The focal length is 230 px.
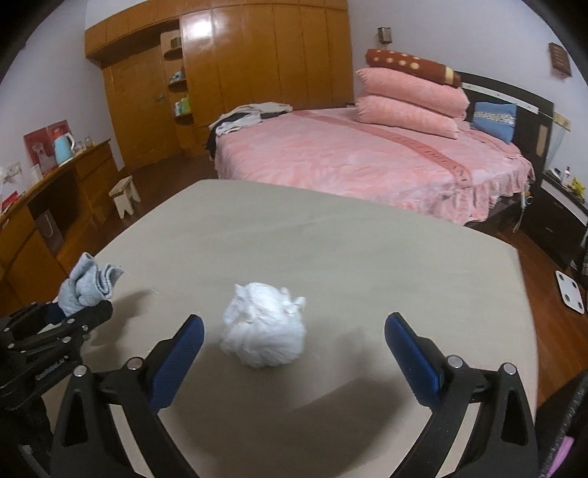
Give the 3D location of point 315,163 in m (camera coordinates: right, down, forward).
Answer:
(0.056, -0.232, 0.566)

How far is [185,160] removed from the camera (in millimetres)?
2624

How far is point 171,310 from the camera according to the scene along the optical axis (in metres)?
0.185

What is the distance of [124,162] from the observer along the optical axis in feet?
8.559

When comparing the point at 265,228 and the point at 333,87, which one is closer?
the point at 265,228

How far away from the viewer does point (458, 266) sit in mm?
197

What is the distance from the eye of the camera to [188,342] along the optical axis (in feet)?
0.296

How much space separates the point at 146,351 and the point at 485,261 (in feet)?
1.197

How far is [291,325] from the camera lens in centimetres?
14.1

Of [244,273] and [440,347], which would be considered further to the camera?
[244,273]

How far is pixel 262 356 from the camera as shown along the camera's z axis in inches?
5.30

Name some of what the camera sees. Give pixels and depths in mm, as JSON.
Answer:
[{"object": "wooden wardrobe wall", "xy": [265, 66], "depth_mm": 2186}, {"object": "pink bed", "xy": [353, 162], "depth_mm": 571}, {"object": "crumpled white tissue wad", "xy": [265, 335], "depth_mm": 132}, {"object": "beige counter", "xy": [331, 250], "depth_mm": 233}]

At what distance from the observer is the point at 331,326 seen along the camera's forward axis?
166mm

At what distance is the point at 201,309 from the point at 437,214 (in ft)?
2.246

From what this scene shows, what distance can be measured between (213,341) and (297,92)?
3308 mm

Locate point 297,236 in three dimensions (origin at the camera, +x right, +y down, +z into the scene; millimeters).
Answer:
(3, -17, 256)

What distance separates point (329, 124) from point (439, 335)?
113.8 centimetres

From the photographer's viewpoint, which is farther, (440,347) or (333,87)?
(333,87)
